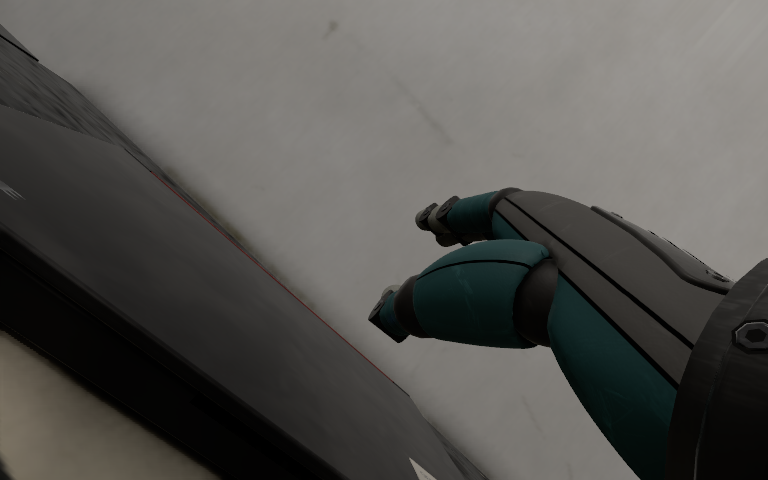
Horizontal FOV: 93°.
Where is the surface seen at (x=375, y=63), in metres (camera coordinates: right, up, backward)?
(-0.014, 0.290, -0.597)

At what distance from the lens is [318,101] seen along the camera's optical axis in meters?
0.583

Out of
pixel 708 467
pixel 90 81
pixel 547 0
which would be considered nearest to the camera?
pixel 708 467

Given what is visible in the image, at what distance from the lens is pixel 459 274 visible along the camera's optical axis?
8.5cm

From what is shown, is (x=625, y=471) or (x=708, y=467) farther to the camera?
(x=625, y=471)

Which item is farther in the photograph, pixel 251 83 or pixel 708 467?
pixel 251 83

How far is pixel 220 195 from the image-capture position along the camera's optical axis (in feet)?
1.831

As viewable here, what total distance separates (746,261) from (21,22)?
4.036 ft

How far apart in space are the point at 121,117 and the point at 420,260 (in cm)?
51.0

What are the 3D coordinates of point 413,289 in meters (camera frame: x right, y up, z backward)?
(0.008, -0.014, -0.101)

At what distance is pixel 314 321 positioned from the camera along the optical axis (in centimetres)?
34.6

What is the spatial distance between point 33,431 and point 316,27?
0.639m

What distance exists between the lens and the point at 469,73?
0.608m

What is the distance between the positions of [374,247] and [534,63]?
417mm

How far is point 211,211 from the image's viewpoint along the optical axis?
55.5 cm

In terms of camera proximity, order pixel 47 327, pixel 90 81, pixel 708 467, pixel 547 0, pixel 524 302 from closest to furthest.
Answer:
pixel 708 467 < pixel 524 302 < pixel 47 327 < pixel 90 81 < pixel 547 0

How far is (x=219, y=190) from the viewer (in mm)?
559

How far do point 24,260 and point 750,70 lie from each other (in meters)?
0.986

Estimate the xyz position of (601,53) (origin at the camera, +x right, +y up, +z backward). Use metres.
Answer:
(0.377, 0.324, -0.630)

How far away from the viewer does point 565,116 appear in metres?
0.614

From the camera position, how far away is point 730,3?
0.660 meters

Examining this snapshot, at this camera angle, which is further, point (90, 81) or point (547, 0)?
point (547, 0)

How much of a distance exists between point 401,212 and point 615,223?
0.503m
